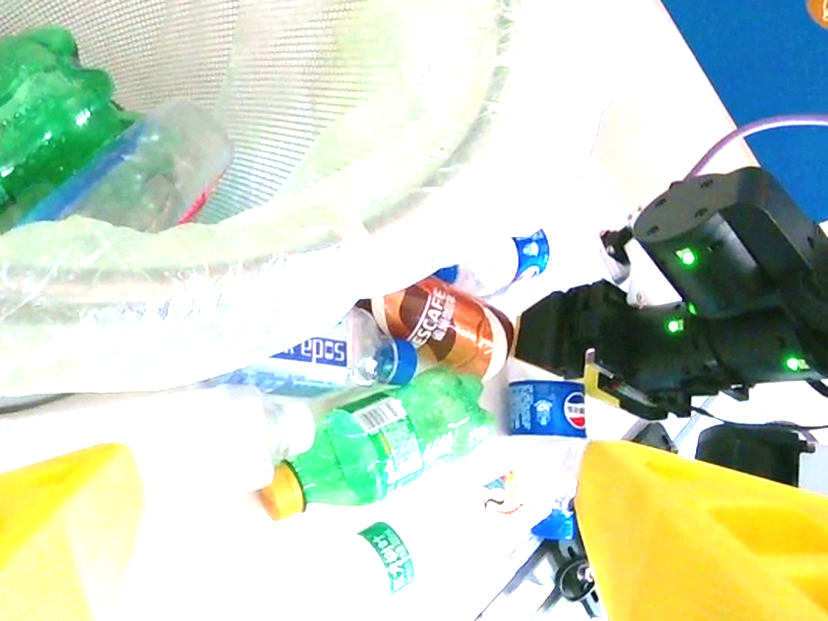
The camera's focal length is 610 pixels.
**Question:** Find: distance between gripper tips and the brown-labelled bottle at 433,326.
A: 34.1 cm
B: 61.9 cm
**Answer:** A

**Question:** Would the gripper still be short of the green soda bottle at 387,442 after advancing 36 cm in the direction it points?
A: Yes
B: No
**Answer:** B

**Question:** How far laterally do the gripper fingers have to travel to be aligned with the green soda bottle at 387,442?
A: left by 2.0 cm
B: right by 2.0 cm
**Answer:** B

